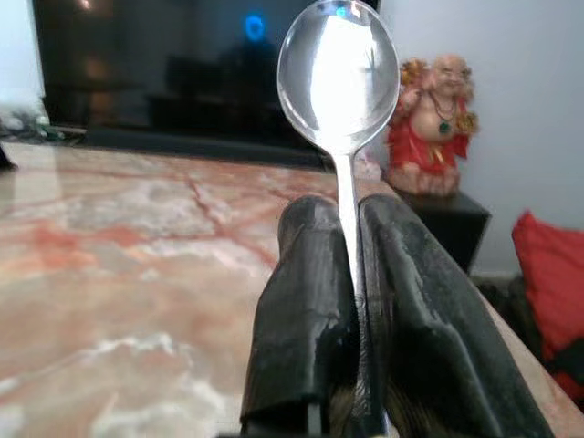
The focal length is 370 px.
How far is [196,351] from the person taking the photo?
0.908 feet

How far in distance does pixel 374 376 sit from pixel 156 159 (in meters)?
0.773

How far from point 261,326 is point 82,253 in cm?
39.2

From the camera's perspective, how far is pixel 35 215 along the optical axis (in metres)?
0.459

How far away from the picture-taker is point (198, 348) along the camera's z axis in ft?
0.918

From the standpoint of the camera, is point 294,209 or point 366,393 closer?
point 366,393

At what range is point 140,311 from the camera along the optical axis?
312 mm

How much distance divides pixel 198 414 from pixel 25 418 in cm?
9.9

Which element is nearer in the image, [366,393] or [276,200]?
[366,393]

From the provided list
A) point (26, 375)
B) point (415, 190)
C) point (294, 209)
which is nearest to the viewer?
point (294, 209)

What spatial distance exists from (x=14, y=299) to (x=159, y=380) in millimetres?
163

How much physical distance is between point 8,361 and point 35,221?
0.247 m

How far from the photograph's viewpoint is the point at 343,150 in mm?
118

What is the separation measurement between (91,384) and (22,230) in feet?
0.893

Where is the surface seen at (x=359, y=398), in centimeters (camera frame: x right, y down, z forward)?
(1.3, 3.5, 7.2)

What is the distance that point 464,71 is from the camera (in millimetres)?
1200

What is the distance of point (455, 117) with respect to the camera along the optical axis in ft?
3.992

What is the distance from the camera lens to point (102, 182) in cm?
59.5

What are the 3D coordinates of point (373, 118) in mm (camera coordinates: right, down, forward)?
(26, -33, 121)

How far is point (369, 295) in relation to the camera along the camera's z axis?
0.258 ft

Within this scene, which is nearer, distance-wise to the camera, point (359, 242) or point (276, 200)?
point (359, 242)

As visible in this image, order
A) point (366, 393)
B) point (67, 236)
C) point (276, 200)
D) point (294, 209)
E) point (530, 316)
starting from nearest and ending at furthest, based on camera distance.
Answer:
point (366, 393) < point (294, 209) < point (67, 236) < point (276, 200) < point (530, 316)

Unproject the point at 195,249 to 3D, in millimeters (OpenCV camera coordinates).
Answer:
(-110, 36, 419)
